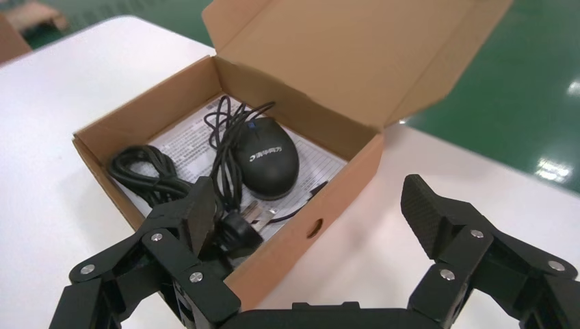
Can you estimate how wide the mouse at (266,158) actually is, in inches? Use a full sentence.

Side to side, the width of the mouse at (266,158) is about 2.3 inches.

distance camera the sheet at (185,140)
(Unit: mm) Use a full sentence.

The range from the camera to the sheet at (185,140) is 353 millimetres.

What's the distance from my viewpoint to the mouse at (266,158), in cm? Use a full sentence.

Relative to the camera, the mouse at (266,158) sits at a depth of 27.7 centimetres.

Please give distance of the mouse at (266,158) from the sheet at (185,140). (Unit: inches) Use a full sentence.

Measured point to point, the mouse at (266,158) and the sheet at (185,140) are 5.1 inches apart.

